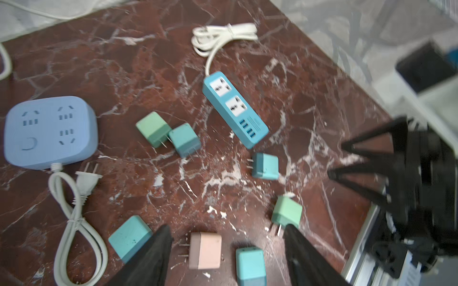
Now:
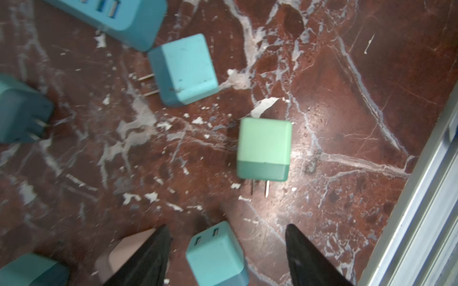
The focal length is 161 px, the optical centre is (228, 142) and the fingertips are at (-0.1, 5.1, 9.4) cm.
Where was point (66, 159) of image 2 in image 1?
[189, 173]
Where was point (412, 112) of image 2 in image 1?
[347, 228]
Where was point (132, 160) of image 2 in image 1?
[222, 190]
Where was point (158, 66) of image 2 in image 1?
[260, 160]
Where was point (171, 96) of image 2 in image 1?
[260, 173]
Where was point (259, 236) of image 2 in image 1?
[271, 266]
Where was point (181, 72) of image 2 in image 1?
[267, 166]
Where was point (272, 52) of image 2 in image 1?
[296, 175]
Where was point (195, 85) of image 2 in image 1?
[270, 174]
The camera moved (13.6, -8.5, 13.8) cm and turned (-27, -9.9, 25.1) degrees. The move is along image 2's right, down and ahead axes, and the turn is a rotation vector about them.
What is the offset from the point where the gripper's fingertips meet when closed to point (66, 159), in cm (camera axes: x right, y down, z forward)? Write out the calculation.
Same point in image 1: (189, 173)
Lens distortion: small
Corrected for the turn = (189, 173) rotated by (27, 9.9, -25.1) degrees = (217, 106)
Parallax in x = 217 − 66 = 151 px
Pixels from centre = 217 − 228 = -11 px
Depth = (focal length × move right − pixels from centre × move ahead) ÷ parallax = (161 × 13.6 − (-11) × 13.8) ÷ 151 = (2189.6 − (-151.8)) ÷ 151 = 2341.4 ÷ 151 = 15.5 cm
Right of the camera ≈ -15.7 cm
Down from the camera ≈ 1.5 cm
From the fingertips = (right, down, depth) − fingertips = (-15.7, 1.5, 15.5) − (-0.1, 5.1, 9.4) = (-15.6, -3.6, 6.1) cm
Would closing now pinch that exact spot? no
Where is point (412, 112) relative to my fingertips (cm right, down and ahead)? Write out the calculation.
Same point in image 1: (347, 228)
Lens distortion: small, but non-square pixels can throw off triangulation
Depth by eye ≈ 14.6 cm
Right of the camera ≈ 16.8 cm
Down from the camera ≈ -2.5 cm
From the fingertips = (right, down, depth) − fingertips = (16.8, -2.5, 14.6) − (-0.1, 5.1, 9.4) = (16.9, -7.6, 5.2) cm
Would closing now pinch that exact spot? no
